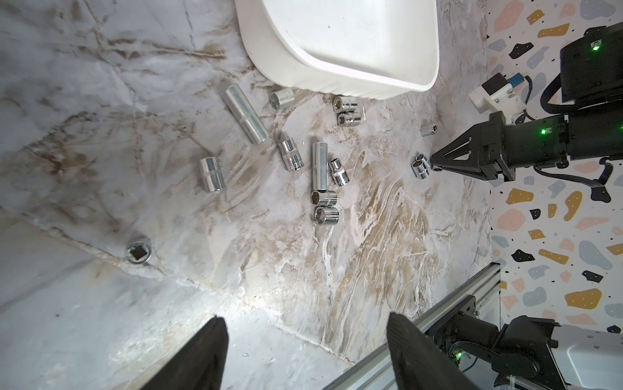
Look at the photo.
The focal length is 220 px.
To bring the short socket at (338,171) into the middle of the view after focusing on the long deep socket at (234,98), should I tell the operator to pan left or right? Right.
To grab the long deep socket at (234,98) from the side while staying clear of the short socket at (338,171), approach from its right or left side, camera's view? Left.
